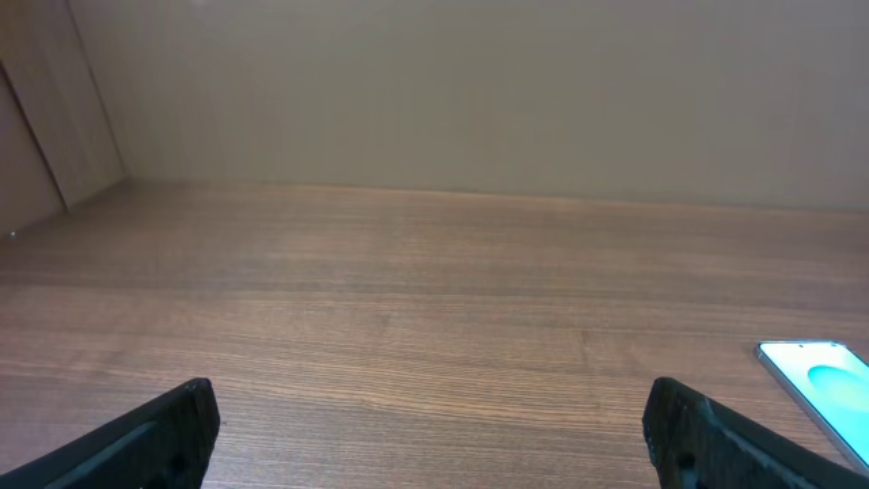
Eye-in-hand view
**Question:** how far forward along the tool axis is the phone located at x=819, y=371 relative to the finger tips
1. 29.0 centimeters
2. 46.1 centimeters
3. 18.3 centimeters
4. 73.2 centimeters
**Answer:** 3

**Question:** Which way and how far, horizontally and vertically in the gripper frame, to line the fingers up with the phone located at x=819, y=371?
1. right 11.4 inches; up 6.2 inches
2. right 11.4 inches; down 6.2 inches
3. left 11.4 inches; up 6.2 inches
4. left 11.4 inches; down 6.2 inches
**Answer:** 2

